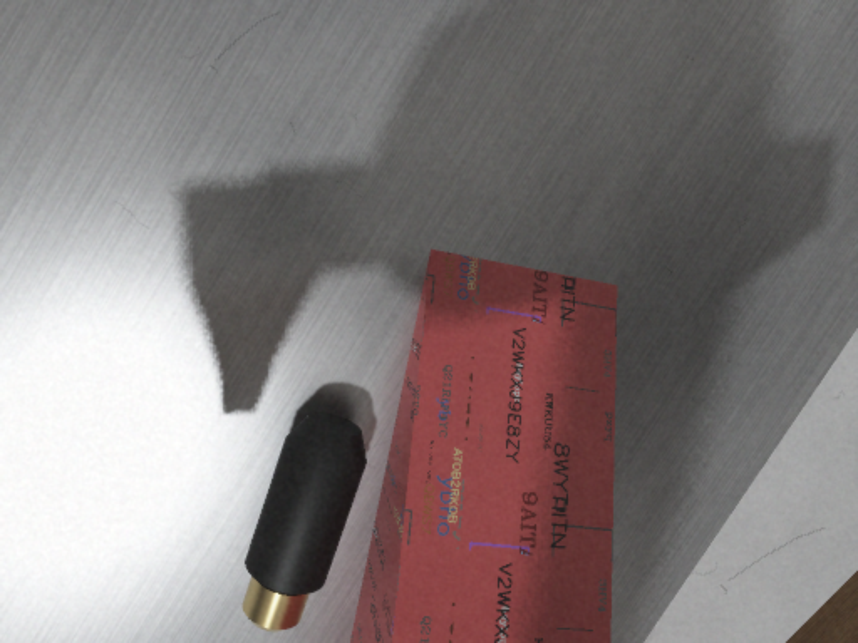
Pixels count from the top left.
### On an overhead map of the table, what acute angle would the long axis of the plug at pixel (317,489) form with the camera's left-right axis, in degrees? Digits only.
70

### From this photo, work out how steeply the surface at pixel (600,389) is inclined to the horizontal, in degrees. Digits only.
25

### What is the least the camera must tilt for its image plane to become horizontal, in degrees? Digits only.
17

